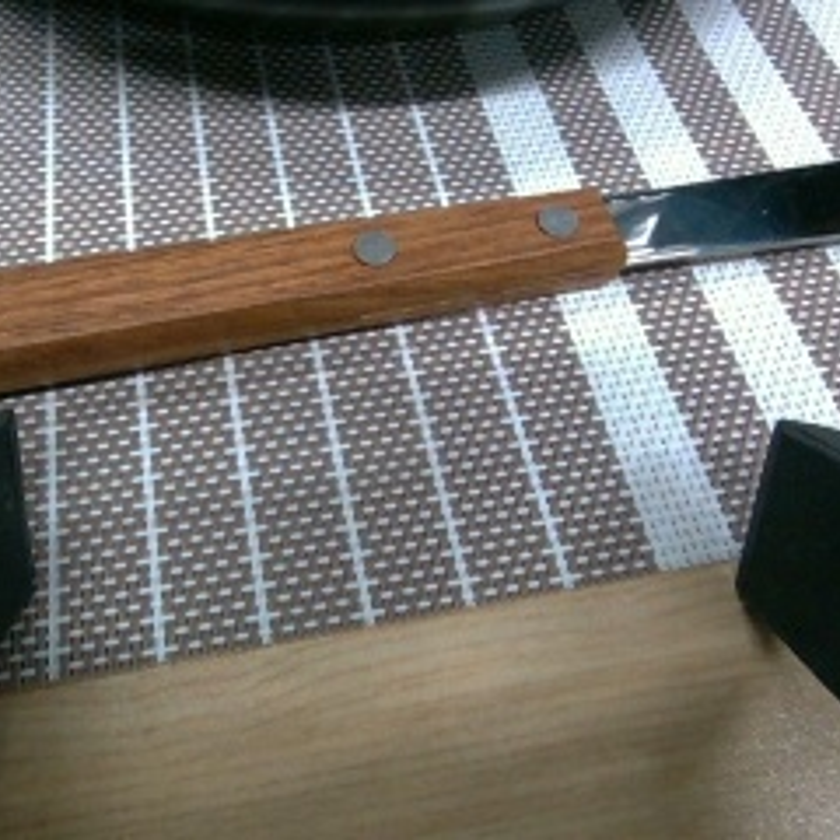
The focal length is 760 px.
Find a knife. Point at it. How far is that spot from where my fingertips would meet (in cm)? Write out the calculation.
Where the fingertips would meet: at (379, 470), depth ≈ 11.4 cm
Knife: at (29, 327), depth ≈ 9.9 cm
Ahead = object depth - fingertip depth = 9.9 - 11.4 = -1.5 cm
Right of the fingertips ≈ -4.7 cm
Down from the fingertips ≈ -2.0 cm
Distance = sqrt(ahead^2 + right^2 + down^2) = sqrt((-1.5)^2 + (-4.7)^2 + (-2.0)^2) = 5.3 cm
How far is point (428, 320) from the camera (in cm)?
11.4
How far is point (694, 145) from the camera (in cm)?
13.1
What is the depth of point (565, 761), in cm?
8.7
